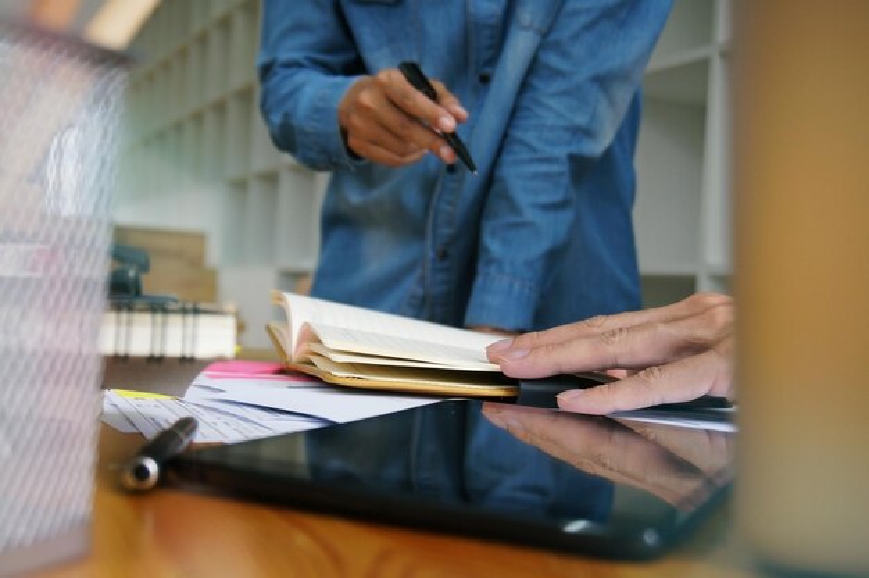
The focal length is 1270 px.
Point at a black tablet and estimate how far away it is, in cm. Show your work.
Location: (489, 475)
Edges: (172, 463), (726, 484)
Span in the image = sqrt((726 - 172)^2 + (484 - 463)^2) = 554 px
Actual span ≈ 24.4 cm
Depth = focal length * actual span / span in the image = 1270 * 24.4 / 554 = 55.9 cm
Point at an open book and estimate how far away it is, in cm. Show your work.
Location: (383, 350)
Edges: (270, 325), (517, 386)
Span in the image = sqrt((517 - 270)^2 + (386 - 325)^2) = 254 px
Actual span ≈ 15.8 cm
Depth = focal length * actual span / span in the image = 1270 * 15.8 / 254 = 79.0 cm
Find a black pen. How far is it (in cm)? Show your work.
Location: (432, 95)
Edges: (406, 61), (475, 174)
Span in the image = sqrt((475 - 406)^2 + (174 - 61)^2) = 132 px
Actual span ≈ 10.6 cm
Depth = focal length * actual span / span in the image = 1270 * 10.6 / 132 = 102.0 cm
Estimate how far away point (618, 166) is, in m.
1.324
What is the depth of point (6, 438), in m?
0.457
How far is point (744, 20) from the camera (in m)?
0.442
